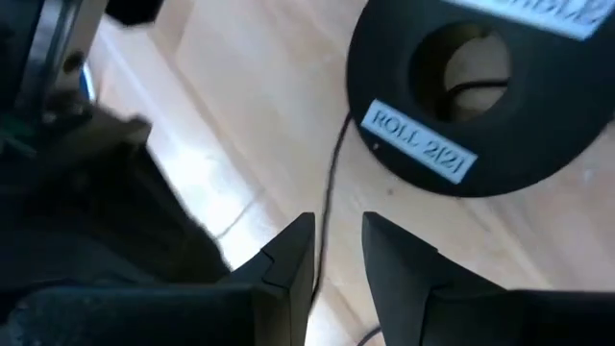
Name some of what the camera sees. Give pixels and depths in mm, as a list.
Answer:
- black spool (461, 96): 113 mm

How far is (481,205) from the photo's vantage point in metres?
0.12

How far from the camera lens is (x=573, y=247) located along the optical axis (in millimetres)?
105

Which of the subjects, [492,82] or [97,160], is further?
[492,82]

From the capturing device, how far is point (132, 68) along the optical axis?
25.1 centimetres

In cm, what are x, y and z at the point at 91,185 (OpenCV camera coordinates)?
(-6.0, 0.2, 8.4)

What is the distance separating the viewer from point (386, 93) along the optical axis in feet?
0.32

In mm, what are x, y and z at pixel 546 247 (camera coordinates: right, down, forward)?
(84, 26, 110)

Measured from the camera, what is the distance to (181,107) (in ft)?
0.73

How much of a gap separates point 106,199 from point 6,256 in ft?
0.09

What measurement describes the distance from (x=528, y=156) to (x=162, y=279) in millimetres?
103

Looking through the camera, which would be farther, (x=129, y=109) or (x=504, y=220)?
(x=129, y=109)

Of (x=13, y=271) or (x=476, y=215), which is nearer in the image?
(x=13, y=271)

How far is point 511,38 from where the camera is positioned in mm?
75

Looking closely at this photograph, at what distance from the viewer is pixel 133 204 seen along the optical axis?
0.10 meters

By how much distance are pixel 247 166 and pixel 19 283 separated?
132 millimetres

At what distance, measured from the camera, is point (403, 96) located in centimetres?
9.4

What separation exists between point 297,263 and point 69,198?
61 mm
